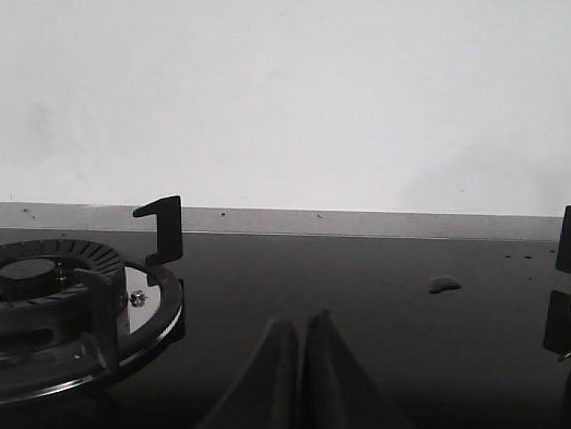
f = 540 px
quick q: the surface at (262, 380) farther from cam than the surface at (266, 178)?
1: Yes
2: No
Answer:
2
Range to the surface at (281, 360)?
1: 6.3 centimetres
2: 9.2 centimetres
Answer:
2
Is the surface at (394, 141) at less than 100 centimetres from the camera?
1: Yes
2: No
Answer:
1
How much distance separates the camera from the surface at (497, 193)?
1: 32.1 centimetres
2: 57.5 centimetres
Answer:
2
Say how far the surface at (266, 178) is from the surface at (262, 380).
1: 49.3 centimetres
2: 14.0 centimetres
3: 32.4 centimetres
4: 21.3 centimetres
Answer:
1
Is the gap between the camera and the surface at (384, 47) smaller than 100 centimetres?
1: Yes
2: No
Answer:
1
